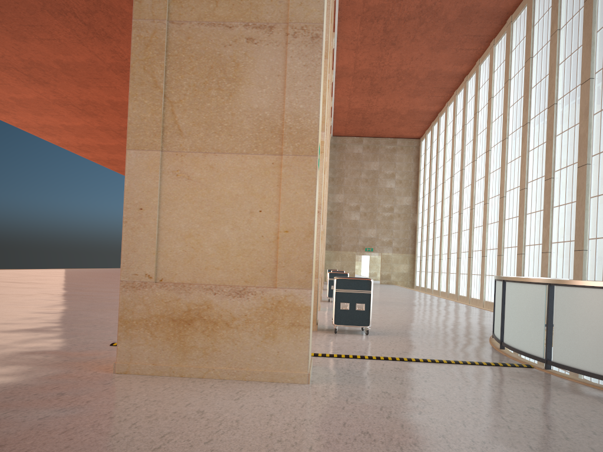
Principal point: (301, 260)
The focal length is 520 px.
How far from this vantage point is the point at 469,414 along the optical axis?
6719 millimetres

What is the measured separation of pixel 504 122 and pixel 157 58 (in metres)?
27.9

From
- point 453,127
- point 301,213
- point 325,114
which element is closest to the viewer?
point 301,213

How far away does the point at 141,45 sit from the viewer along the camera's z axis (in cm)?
822

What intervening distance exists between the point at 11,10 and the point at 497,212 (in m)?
33.5

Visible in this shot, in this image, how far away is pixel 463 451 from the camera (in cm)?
530

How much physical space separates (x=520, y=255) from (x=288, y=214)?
23.2 m

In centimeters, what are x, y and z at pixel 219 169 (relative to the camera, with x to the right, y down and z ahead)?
(-129, -142, 817)

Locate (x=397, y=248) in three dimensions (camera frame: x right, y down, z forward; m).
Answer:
(11.37, -1.36, 61.54)

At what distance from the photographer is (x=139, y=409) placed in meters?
6.25

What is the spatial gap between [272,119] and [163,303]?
3.35m

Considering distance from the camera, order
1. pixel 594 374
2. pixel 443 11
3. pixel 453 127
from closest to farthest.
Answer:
pixel 594 374
pixel 443 11
pixel 453 127

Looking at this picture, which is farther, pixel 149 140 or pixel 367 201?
pixel 367 201

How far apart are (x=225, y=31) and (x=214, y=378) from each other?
543 cm

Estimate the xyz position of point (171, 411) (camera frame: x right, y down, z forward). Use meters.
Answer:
(-1.56, 1.82, 6.24)

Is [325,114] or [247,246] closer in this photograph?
[247,246]

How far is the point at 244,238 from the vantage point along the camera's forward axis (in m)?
8.13

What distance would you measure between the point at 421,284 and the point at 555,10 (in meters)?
35.6

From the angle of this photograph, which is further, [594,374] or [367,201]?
[367,201]

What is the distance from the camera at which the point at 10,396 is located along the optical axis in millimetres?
6595

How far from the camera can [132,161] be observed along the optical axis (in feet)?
26.9

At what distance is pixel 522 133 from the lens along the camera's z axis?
28456 mm

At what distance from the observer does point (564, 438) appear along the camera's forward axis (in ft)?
19.3
